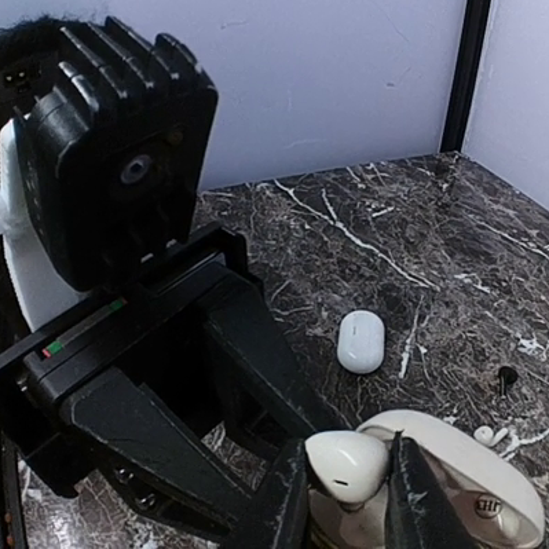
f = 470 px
Q1. Current distance from fingertips to the white earbud at 348,460?
A1. 0.012 m

